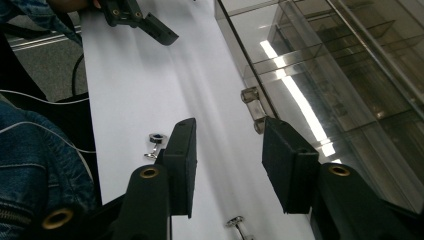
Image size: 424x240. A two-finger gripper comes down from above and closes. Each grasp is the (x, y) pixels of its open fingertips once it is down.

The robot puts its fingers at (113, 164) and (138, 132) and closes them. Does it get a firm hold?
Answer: No

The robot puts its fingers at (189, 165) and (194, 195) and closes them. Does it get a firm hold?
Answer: No

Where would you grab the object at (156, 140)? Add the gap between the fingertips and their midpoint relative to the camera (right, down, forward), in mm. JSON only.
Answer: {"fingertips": [[156, 126], [160, 155]], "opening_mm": 33, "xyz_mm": [-55, 21, 227]}

